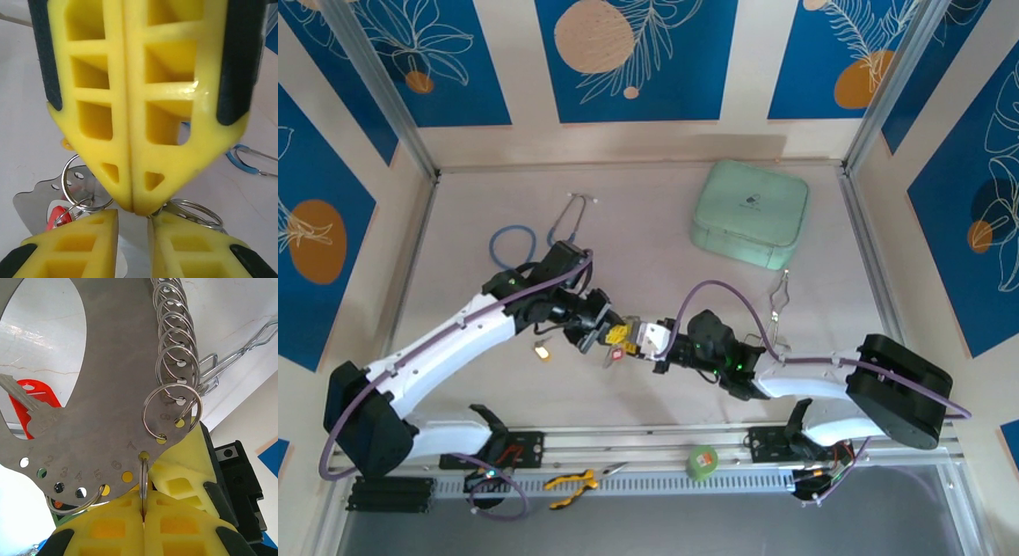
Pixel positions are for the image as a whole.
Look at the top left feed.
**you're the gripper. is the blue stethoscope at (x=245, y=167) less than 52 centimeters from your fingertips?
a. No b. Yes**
b.

